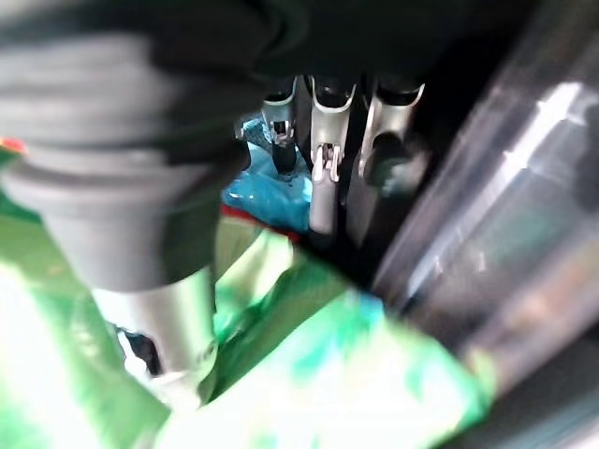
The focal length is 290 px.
the point at x=567, y=69 range from camera: 8.0 cm
proximity winner the point at x=346, y=67 vs the point at x=183, y=176: The point at x=183, y=176
the point at x=216, y=94 depth: 4.9 cm
the point at x=577, y=169 or the point at x=220, y=183 farther away: The point at x=577, y=169
the point at x=595, y=240 depth (from camera): 8.6 cm
distance from the point at x=595, y=240 to the point at x=567, y=69: 4.9 cm
